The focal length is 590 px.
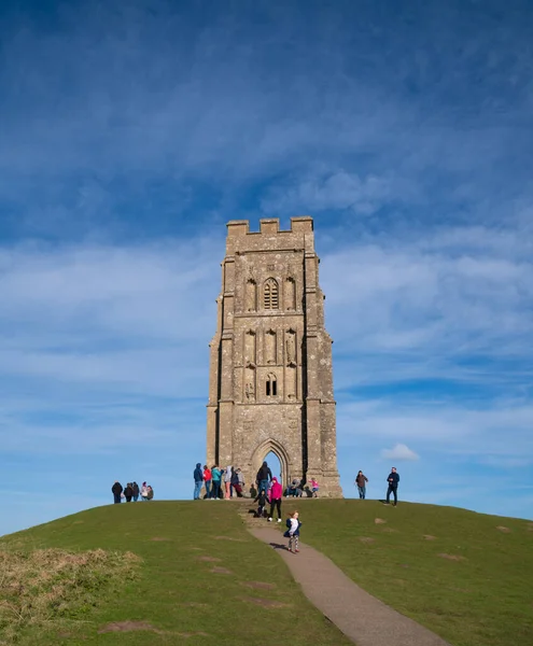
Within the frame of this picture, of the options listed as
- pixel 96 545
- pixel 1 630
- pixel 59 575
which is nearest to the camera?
pixel 1 630

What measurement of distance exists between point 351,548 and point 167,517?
9119 mm

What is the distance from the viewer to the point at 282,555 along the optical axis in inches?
734

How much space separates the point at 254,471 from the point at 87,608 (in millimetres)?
31097

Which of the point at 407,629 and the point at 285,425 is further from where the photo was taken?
the point at 285,425

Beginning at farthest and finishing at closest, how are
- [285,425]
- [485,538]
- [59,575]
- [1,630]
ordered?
1. [285,425]
2. [485,538]
3. [59,575]
4. [1,630]

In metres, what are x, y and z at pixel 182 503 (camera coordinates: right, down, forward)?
(-4.31, 9.25, 30.12)

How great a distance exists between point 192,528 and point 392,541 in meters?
7.78

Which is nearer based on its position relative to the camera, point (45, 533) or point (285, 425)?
point (45, 533)

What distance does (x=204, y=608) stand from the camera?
41.0ft

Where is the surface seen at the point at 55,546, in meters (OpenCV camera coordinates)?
(-7.31, 7.74, 20.36)

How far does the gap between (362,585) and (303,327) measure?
103 ft

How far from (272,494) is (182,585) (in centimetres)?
1059

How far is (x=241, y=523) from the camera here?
24.5m

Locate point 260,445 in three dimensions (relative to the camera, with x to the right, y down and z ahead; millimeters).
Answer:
(-474, 8969, 43125)

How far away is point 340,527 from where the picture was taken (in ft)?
80.6

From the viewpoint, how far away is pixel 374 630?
38.8ft

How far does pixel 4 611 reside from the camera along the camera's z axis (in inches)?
468

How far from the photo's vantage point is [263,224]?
5047 cm

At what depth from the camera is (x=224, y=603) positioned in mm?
12984

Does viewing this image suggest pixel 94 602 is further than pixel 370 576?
No

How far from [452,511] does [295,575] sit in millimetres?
15348

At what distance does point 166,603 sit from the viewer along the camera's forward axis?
12742 millimetres
